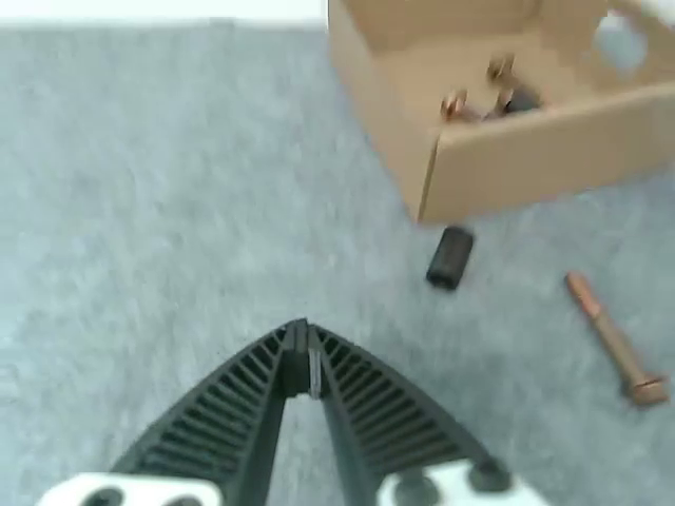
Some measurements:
Q: How far into the scene is the box at pixel column 527, row 159, counting from the camera?
a. 6 inches
b. 10 inches
c. 3 inches
d. 2 inches
A: b
Q: Width of the loose sleeve at pixel column 450, row 255 greater than 1.4 inches?
a. No
b. Yes
A: a
Q: Depth to the loose sleeve at pixel column 450, row 255, please.
a. 10 inches
b. 18 inches
A: a
